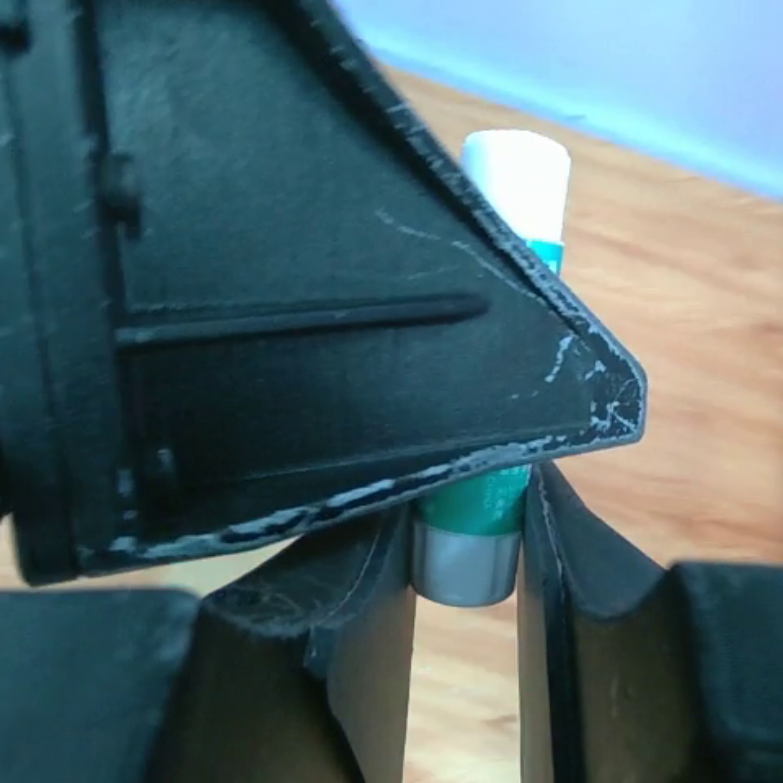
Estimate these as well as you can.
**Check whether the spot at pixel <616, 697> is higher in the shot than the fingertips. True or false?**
false

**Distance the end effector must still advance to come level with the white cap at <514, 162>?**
~13 mm

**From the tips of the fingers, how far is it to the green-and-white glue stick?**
~36 mm

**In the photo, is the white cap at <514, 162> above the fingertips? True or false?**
true

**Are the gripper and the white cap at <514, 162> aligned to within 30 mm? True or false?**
false

